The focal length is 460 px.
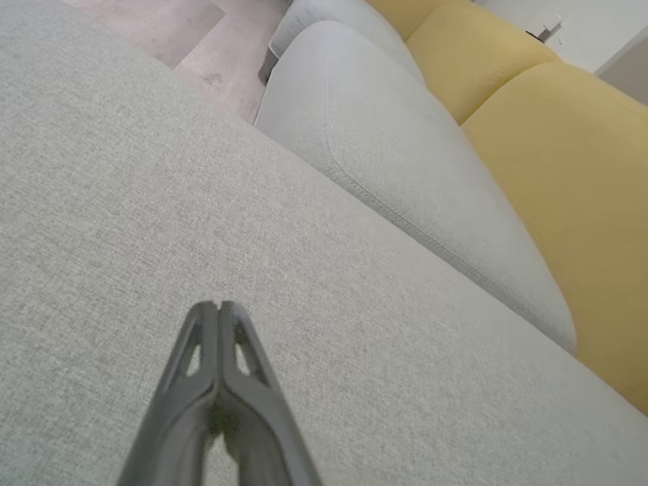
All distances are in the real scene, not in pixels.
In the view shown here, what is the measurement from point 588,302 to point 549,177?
398mm

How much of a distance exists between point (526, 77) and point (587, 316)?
3.106ft

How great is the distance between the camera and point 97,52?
13.03 inches

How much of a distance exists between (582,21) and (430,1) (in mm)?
842

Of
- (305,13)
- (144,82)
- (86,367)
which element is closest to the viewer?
(86,367)

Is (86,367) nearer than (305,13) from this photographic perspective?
Yes

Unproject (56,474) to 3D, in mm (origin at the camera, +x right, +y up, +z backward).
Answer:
(-82, -73, -125)

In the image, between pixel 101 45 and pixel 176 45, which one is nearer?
pixel 101 45

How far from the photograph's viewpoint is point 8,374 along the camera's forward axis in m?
0.133

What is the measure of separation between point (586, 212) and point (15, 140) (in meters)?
1.096

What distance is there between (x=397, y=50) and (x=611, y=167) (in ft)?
3.762

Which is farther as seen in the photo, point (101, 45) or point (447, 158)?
point (447, 158)

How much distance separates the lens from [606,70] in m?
1.847

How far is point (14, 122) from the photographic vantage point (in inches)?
8.40

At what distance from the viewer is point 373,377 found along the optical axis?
0.262 meters

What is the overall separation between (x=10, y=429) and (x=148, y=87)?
28.2cm

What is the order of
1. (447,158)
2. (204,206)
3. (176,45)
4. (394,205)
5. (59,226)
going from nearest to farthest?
(59,226) < (204,206) < (394,205) < (447,158) < (176,45)

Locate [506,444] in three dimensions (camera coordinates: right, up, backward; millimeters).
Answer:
(111, -125, -305)

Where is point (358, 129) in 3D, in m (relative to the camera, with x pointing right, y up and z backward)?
(0.048, 0.173, -0.754)

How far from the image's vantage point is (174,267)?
21.6 centimetres

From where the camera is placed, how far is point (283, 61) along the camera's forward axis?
4.608ft

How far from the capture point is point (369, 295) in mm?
323

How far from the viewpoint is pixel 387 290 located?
342 millimetres
